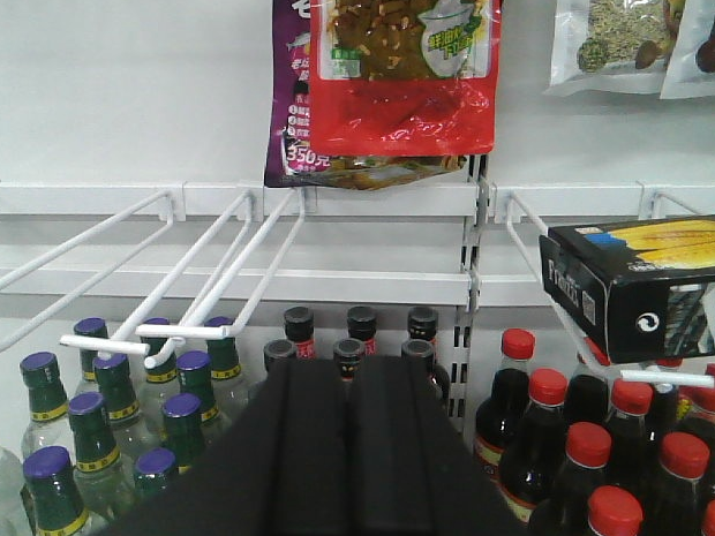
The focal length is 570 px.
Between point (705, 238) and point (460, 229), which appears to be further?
point (460, 229)

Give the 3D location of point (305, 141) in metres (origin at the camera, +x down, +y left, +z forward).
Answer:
(-0.102, 0.042, 0.456)

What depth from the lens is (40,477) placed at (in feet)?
1.361

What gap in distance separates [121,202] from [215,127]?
0.116 m

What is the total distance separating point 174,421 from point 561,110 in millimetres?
438

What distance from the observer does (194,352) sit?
560 mm

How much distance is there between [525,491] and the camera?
0.515 m

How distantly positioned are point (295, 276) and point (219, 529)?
521mm

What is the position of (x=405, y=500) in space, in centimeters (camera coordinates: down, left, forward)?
(2.9, -0.6, 7.3)

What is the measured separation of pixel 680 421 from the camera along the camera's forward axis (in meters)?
0.517

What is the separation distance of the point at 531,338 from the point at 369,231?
0.633ft

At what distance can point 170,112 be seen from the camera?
1.758ft

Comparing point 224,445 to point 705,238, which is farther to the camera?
point 705,238

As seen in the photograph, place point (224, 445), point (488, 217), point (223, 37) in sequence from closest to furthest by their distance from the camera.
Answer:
1. point (224, 445)
2. point (223, 37)
3. point (488, 217)

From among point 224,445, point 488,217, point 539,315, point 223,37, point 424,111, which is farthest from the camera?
point 539,315

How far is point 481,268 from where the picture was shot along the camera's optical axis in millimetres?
601

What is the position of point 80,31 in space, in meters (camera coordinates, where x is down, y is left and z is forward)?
(-0.215, 0.251, 0.509)

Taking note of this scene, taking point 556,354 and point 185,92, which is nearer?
point 185,92

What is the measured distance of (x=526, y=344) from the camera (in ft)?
1.864

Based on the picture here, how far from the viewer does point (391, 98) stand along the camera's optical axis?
0.432 m

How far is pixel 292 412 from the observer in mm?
94

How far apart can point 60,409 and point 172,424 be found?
0.161 meters

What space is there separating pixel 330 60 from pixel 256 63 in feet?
0.415
